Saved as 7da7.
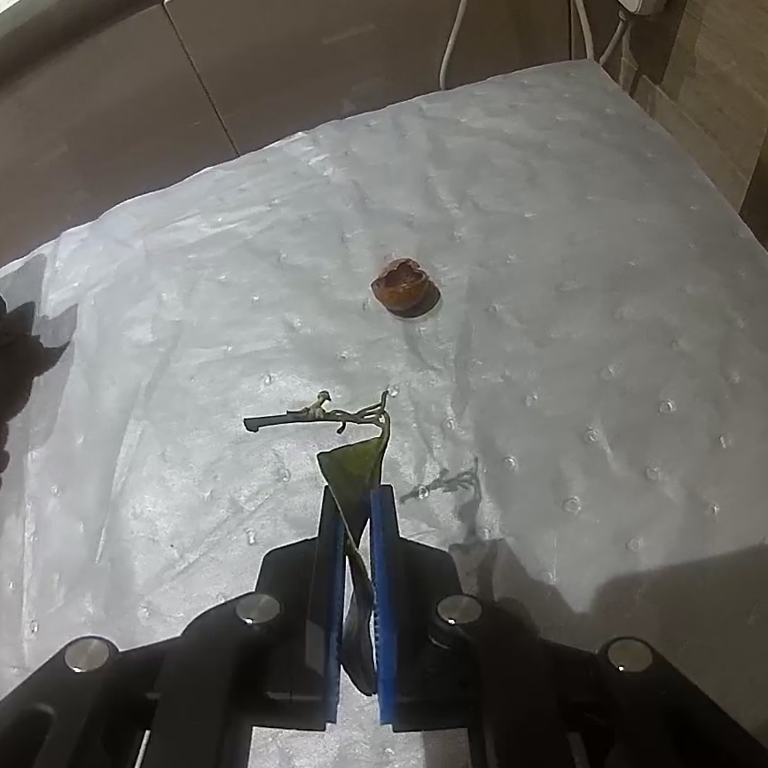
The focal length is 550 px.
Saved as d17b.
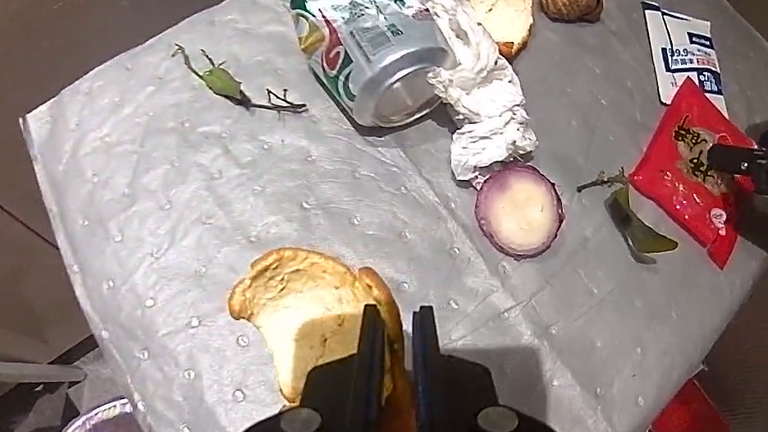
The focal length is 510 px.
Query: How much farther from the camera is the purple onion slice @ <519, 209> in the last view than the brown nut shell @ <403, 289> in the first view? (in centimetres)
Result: 3.9
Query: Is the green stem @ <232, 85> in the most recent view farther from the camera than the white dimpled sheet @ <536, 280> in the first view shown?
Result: yes
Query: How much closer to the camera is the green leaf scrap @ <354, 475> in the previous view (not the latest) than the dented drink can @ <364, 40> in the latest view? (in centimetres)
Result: 12.2
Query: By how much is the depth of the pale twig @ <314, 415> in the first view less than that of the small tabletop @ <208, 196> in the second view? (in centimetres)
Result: 5.6
